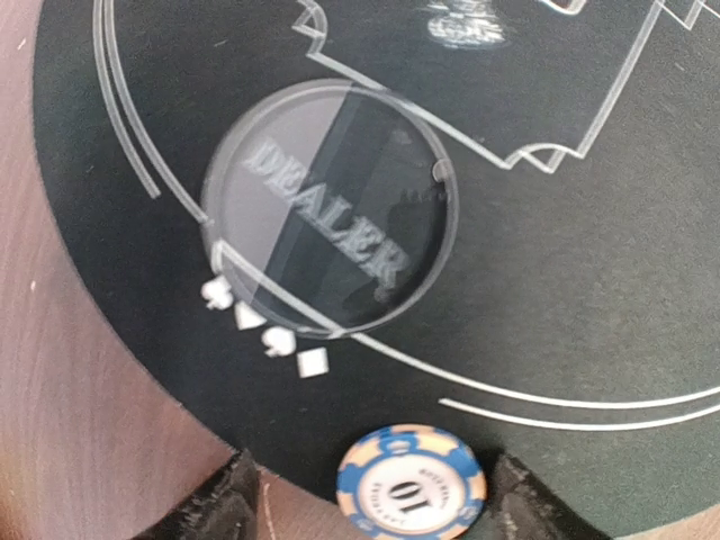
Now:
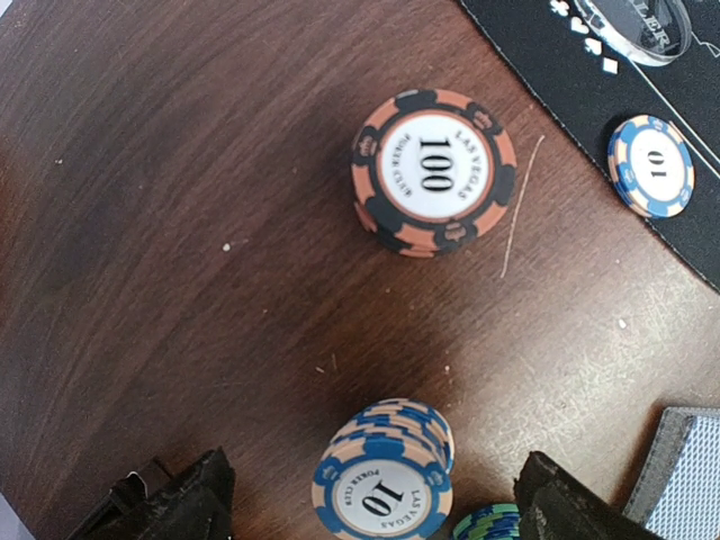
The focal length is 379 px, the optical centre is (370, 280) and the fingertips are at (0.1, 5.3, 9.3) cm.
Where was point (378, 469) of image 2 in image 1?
out of view
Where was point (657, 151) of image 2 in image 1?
[405, 481]
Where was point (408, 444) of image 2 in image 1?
out of view
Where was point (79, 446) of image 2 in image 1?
out of view
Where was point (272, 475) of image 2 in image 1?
out of view
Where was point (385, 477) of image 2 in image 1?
out of view
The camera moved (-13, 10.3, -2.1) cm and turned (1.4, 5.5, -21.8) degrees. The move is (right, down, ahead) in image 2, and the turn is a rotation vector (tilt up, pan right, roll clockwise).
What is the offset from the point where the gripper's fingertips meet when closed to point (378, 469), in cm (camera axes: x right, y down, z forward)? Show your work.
Match in image 1: out of view, so can't triangulate
Depth ≈ 9.3 cm
Right of the camera ≈ 0.2 cm
Down from the camera ≈ 5.0 cm
From the fingertips = (right, down, depth) − fingertips = (0.2, 5.0, 9.3) − (0.1, 5.3, 9.3) = (0.1, -0.3, 0.0) cm
Between the fingers? yes
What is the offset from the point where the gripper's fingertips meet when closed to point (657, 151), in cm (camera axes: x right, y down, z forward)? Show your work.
Match in image 1: (405, 481)
Lens distortion: too large to triangulate
Depth ≈ 11.0 cm
Right of the camera ≈ 10.9 cm
Down from the camera ≈ -4.9 cm
From the fingertips = (right, down, depth) − fingertips = (10.9, -4.9, 11.0) − (0.1, 5.3, 9.3) = (10.8, -10.2, 1.7) cm
Between the fingers? no
